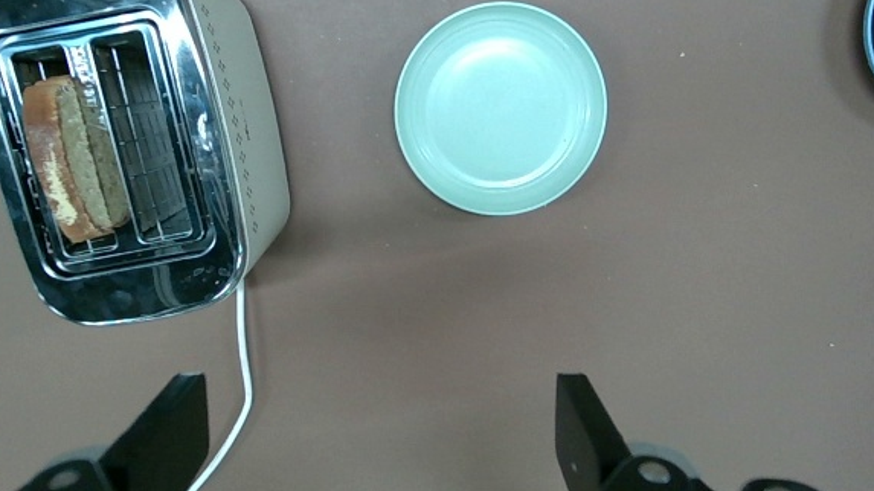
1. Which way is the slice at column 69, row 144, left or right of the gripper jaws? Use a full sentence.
The slice at column 69, row 144 lies to the gripper's left.
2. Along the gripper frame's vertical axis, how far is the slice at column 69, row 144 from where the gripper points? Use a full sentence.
The up/down move of the end effector in its own frame that lines it up with the slice at column 69, row 144 is 0.056 m up.
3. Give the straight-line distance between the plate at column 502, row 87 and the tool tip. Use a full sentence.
From the end effector fingertips to the plate at column 502, row 87 it is 0.431 m.
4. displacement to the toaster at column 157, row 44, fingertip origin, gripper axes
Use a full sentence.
The hand-frame displacement from the fingertips to the toaster is 0.159 m left, 0.118 m up and 0.225 m forward.
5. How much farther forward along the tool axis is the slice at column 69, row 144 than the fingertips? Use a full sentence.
Counting only the direction the gripper points, the slice at column 69, row 144 is ahead of the jaw tips by 0.191 m.
